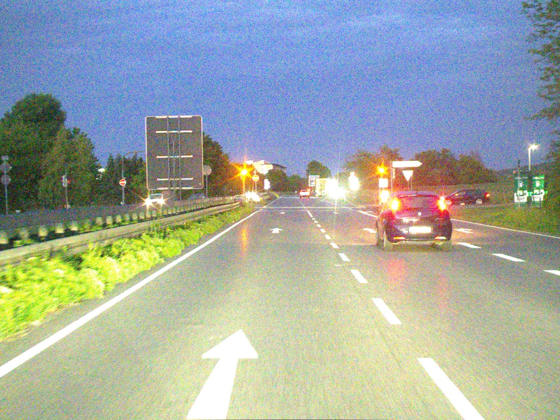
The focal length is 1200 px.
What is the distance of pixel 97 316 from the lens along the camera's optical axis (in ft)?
47.5

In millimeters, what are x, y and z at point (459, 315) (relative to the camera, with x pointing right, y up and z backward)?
(2229, -1299, -14891)

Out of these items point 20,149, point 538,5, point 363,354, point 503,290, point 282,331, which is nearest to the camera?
point 363,354

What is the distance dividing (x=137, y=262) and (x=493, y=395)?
39.0 ft

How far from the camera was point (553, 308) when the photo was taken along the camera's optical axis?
1563cm

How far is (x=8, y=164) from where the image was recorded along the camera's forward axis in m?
78.7

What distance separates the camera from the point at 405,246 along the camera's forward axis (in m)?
28.9

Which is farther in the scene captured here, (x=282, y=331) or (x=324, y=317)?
(x=324, y=317)

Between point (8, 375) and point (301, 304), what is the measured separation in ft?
22.2

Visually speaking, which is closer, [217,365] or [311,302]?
[217,365]

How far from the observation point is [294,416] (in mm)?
8176

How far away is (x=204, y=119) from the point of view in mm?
53916

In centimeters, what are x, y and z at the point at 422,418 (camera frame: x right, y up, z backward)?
(96, -139, -805)

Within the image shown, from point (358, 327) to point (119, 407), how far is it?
17.8 feet

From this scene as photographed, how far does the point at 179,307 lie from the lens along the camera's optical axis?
15681 millimetres

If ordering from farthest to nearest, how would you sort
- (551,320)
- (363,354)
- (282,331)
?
1. (551,320)
2. (282,331)
3. (363,354)

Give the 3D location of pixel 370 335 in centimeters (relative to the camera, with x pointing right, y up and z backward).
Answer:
(96, -133, -1273)

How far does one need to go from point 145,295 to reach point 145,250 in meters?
5.33

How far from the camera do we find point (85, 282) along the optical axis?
16106 millimetres

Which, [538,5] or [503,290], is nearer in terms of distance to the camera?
[503,290]

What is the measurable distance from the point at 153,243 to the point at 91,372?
14.5 metres

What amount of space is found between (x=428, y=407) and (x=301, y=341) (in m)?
3.83

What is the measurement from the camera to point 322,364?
10.7 m
